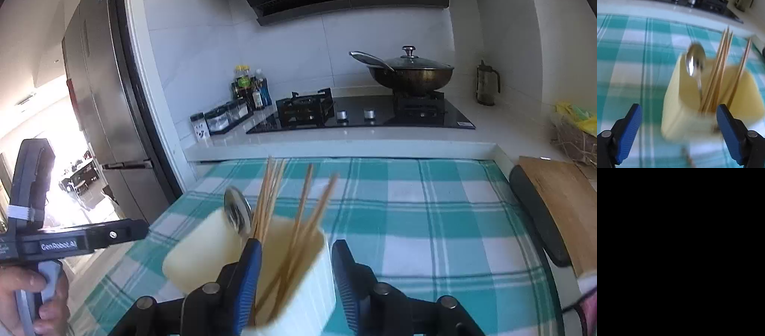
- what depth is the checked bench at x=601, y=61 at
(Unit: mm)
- About 328 millimetres.
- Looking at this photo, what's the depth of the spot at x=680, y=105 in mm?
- About 172 millimetres.
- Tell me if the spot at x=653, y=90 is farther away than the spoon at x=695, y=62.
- Yes.
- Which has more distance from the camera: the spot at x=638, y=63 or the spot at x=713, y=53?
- The spot at x=713, y=53.
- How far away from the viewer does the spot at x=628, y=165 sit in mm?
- About 205 millimetres.
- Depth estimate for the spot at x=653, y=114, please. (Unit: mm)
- About 284 millimetres.
